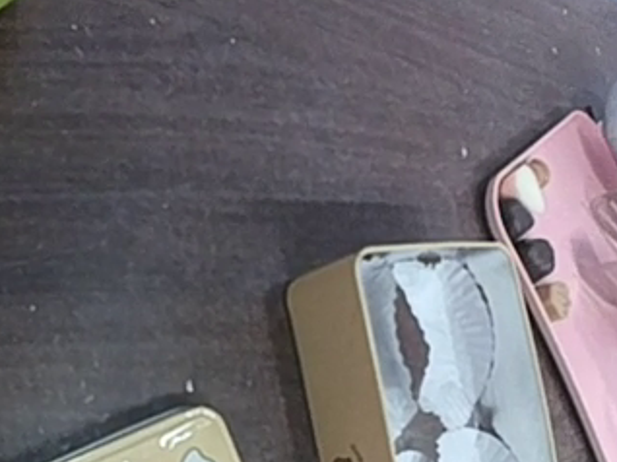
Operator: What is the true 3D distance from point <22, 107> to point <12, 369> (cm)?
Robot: 10.9 cm
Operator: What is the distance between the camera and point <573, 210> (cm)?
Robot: 48.8 cm
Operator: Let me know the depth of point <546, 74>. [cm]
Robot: 54.0 cm
